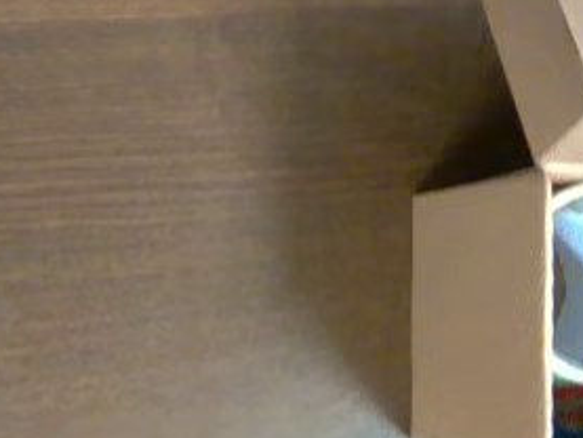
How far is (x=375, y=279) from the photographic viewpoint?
38.0cm

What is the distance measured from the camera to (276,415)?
0.35 metres

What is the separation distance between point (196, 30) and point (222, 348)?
0.539 ft

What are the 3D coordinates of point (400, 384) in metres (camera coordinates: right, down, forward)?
(0.058, 0.090, 0.380)

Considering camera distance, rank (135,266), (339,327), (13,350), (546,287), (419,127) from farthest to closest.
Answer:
1. (419,127)
2. (339,327)
3. (135,266)
4. (13,350)
5. (546,287)

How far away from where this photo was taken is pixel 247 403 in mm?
350

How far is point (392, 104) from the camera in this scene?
39.0 centimetres

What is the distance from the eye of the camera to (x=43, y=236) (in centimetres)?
32.1

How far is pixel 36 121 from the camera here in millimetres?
324

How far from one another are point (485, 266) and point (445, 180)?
0.08 meters

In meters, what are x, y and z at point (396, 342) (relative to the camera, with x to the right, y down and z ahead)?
(0.055, 0.067, 0.382)

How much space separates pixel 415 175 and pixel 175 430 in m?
0.19

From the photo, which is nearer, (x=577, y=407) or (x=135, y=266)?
(x=135, y=266)

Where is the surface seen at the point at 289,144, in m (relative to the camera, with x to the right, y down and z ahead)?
(-0.003, -0.039, 0.368)

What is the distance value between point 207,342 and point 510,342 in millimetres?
141

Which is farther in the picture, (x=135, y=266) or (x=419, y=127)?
(x=419, y=127)

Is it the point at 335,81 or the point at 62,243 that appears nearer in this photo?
the point at 62,243

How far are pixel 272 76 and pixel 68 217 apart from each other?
130 mm

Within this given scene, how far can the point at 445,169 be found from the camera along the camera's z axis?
398mm

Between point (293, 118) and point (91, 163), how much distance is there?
109 millimetres

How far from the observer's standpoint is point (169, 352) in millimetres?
338

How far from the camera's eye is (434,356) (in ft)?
1.19

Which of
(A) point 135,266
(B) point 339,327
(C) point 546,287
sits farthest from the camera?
(B) point 339,327
